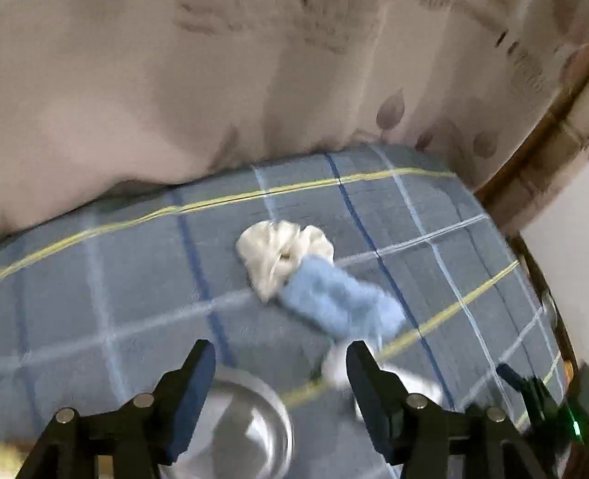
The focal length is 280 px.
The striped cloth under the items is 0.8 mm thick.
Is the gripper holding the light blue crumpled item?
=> No, the light blue crumpled item is lying on the striped surface, away from the gripper's fingers.
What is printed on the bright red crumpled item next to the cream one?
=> The crumpled item next to the cream one is light blue, not bright red, and no print can be made out on it.
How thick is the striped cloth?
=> The striped cloth is 0.8 mm thick.
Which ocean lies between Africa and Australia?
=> The Indian Ocean lies between Africa and Australia.
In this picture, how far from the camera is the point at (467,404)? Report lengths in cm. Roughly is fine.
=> ~25 cm
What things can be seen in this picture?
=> There is a striped cloth surface with a cream crumpled item, a light blue crumpled item, some white items, a round grey-white object, a pale wall or backdrop behind, and dark gripper parts along the bottom edge.
